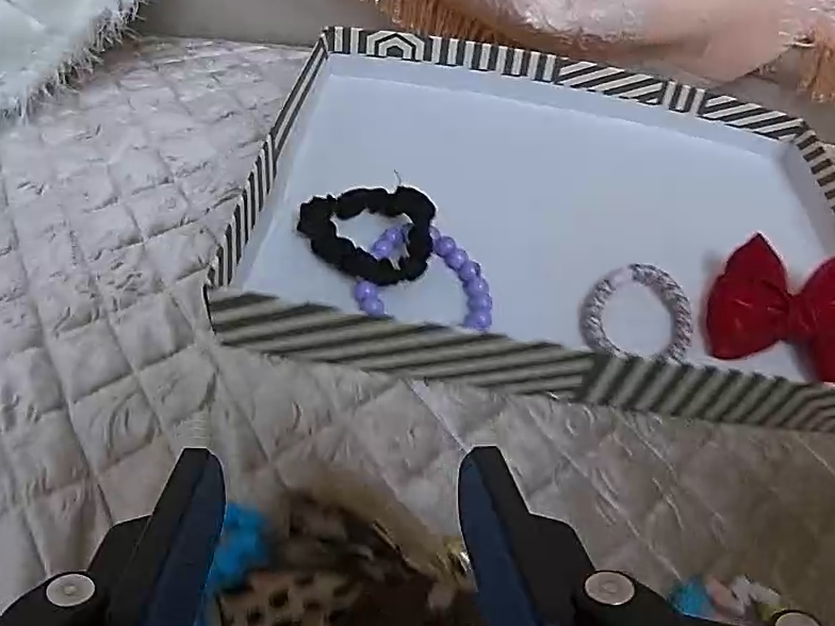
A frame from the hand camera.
Which border of the image, left or right, is farther from the striped tray at <245, 318>?
=> right
Splitting the picture with one vertical line so the black scrunchie at <322, 213> and the red bow at <754, 309> land on different sides, which side gets the red bow at <754, 309>: left or right?
=> right
If the picture were gradually cropped from its right side, which of the black scrunchie at <322, 213> or the red bow at <754, 309> would survive longer?
=> the black scrunchie
